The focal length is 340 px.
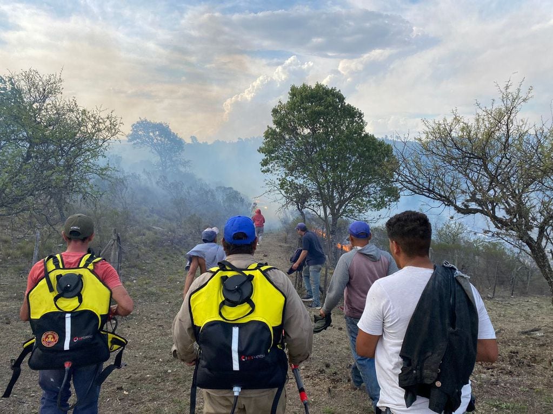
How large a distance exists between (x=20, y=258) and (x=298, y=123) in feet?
37.2

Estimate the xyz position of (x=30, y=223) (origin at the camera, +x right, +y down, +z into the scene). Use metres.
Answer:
(-8.64, 0.57, 11.83)

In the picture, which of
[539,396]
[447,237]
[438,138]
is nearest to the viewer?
[539,396]

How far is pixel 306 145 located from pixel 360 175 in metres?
2.64

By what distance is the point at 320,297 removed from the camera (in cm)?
878

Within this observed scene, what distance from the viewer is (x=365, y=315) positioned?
1846 mm

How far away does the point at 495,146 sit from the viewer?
6000 mm

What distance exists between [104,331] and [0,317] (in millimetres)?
6245

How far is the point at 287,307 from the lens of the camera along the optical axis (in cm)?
197

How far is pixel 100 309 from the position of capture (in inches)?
93.4

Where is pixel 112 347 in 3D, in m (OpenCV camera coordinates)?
(-1.25, 1.08, 2.58)

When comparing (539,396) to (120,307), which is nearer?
(120,307)

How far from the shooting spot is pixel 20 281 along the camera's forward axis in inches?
371

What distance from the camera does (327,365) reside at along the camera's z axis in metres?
4.97

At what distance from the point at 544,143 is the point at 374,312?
528 cm

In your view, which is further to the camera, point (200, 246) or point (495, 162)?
point (495, 162)

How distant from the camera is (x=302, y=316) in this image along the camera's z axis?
202cm

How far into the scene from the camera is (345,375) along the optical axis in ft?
15.2

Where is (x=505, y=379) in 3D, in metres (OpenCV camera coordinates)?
(3.11, 2.34, 4.58)

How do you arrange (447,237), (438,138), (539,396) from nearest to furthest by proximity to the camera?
(539,396)
(438,138)
(447,237)

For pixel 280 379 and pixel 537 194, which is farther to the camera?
pixel 537 194

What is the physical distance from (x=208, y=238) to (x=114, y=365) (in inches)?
85.7

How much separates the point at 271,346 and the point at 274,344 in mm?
49
